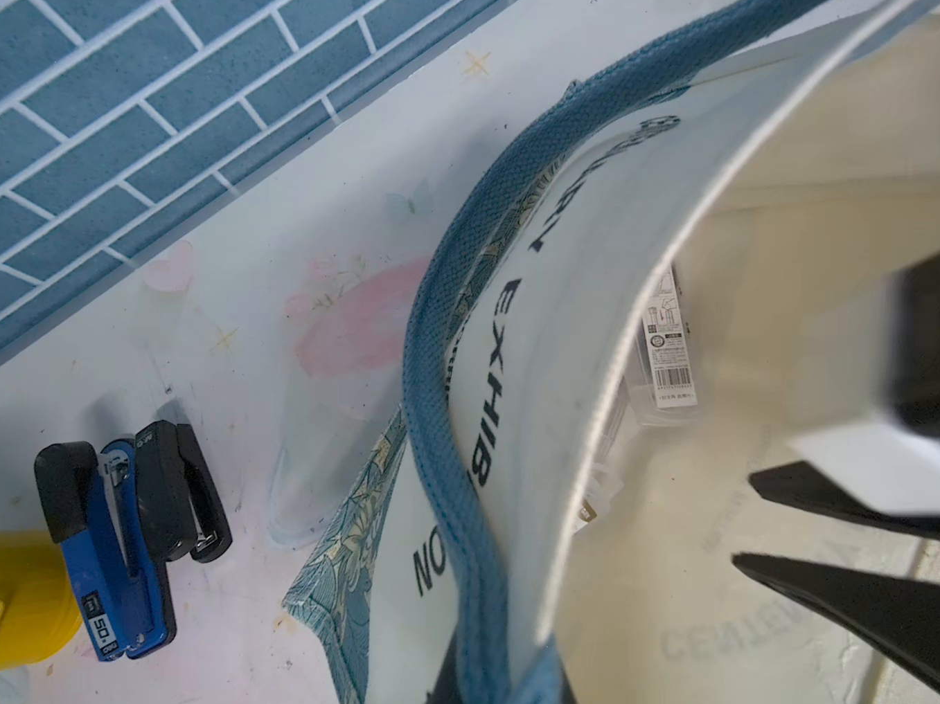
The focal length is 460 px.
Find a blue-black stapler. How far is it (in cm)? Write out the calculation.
Pixel: (134, 509)
Opposite edges: (108, 443), (175, 630)
Span in the image = √((175 − 108)² + (630 − 443)²) = 199 px
Physical span ≈ 15.1 cm
Distance from the camera = focal length × physical span / span in the image = 460 × 15.1 / 199 = 34.9 cm
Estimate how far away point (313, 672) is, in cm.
32.3
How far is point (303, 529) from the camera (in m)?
0.350
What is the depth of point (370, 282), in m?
0.398
